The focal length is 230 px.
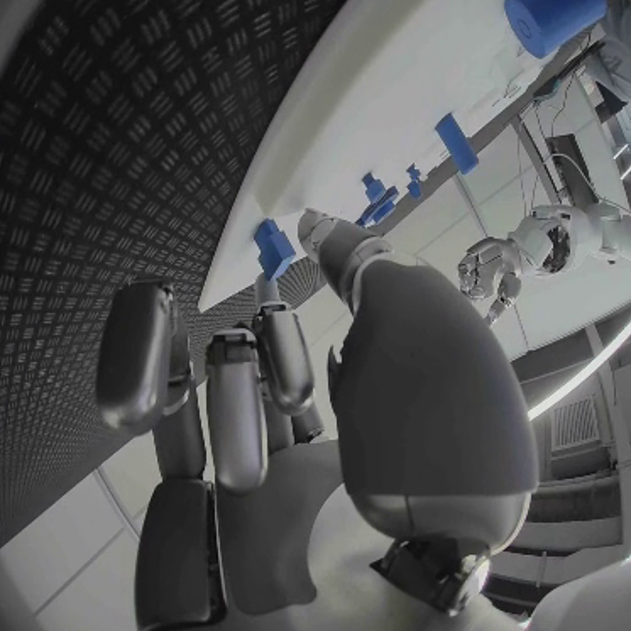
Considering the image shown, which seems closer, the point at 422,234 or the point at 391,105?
the point at 391,105

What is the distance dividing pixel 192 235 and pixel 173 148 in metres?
0.051

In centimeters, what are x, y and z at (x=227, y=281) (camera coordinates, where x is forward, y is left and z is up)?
(17.4, 7.0, 2.1)

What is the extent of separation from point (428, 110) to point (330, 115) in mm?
78

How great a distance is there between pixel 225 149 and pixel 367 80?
0.058 meters

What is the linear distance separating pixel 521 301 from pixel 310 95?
1741 mm

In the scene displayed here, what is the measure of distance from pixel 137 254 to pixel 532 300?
5.992 ft

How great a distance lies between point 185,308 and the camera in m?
0.168

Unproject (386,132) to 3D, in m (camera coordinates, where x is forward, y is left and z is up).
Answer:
(0.102, -0.036, 0.077)

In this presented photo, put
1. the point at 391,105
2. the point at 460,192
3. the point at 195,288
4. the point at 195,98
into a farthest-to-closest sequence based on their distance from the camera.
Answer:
the point at 460,192 → the point at 195,288 → the point at 391,105 → the point at 195,98

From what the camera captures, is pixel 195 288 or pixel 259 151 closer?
pixel 259 151

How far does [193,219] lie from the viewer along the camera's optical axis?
0.099m

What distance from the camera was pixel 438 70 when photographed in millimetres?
69

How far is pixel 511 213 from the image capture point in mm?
1068

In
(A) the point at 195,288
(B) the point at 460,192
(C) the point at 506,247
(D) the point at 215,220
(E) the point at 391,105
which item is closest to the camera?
(E) the point at 391,105

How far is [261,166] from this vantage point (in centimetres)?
9.3

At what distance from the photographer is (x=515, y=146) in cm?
88.4

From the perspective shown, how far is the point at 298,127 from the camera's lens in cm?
7.6

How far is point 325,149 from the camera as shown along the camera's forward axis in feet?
0.277

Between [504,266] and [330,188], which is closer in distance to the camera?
[330,188]

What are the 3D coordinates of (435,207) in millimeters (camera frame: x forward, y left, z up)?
(1345, -806, 588)

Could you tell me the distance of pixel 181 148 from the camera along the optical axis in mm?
64

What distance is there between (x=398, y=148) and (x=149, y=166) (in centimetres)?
14.4
